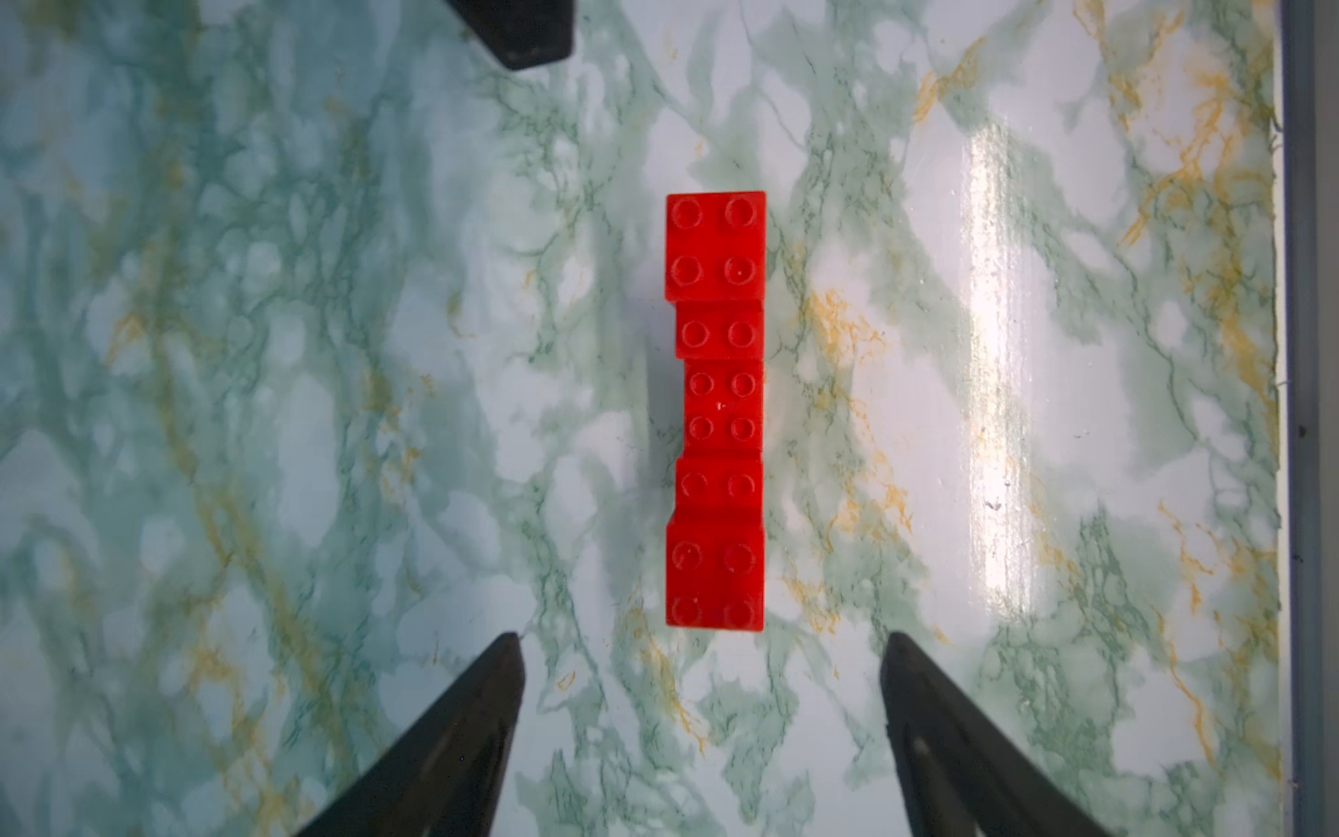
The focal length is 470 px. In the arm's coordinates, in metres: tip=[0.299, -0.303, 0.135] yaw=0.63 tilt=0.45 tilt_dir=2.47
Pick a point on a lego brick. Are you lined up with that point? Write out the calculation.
Lego brick: pixel (713, 224)
Where the gripper would land: (713, 560)
Error right in the image: about 0.000 m
Error up in the image: about 0.097 m
Image right, in the arm's axes = (cos(yaw), sin(yaw)) = (cos(0.63), sin(0.63)) = (0.808, 0.589)
Image up, in the arm's axes = (-sin(yaw), cos(yaw)) = (-0.589, 0.808)
Move = error right * image right + error up * image up = 0.000 * (0.808, 0.589) + 0.097 * (-0.589, 0.808) = (-0.057, 0.078) m
New position = tip + move = (0.299, -0.303) + (-0.057, 0.078) = (0.242, -0.225) m
Length of the move = sqrt((-0.057)^2 + 0.078^2) = 0.097 m
Lined up (within 0.02 m)? 0.097 >= 0.02, so no
